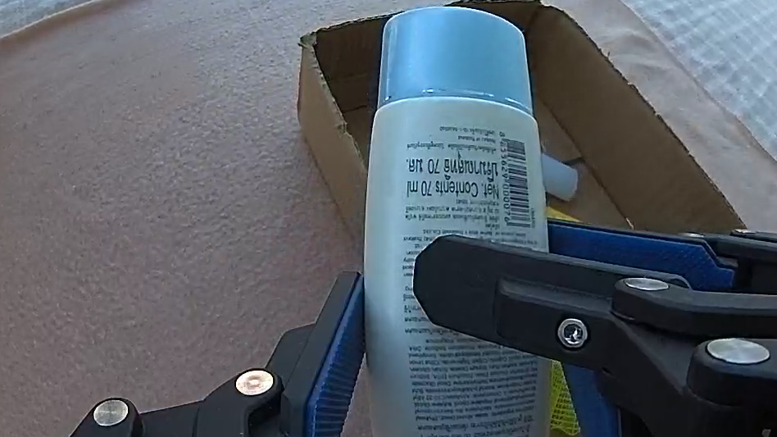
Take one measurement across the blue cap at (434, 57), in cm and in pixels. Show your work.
True size ~ 3.9 cm
Opposite edges: (381, 55), (526, 61)
Size in pixels = sqrt((526 - 381)**2 + (61 - 55)**2) = 145 px
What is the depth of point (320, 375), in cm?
7.9
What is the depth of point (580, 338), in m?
0.07
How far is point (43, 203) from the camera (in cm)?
19.8
